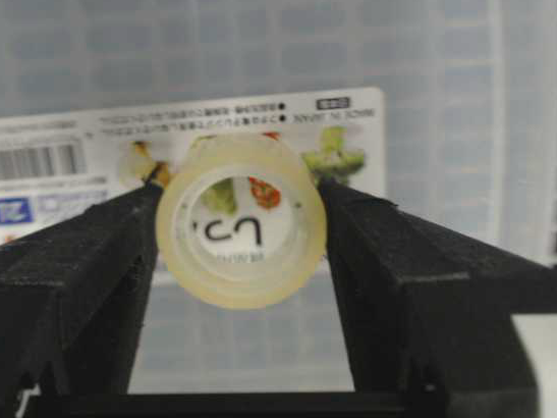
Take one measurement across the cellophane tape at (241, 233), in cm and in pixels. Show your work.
True span ≈ 3.9 cm
Opposite edges: (156, 221), (325, 221)
Apparent span = 325 - 156 = 169 px
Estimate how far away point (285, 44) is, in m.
0.168
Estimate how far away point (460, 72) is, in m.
0.170
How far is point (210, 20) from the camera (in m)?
0.166
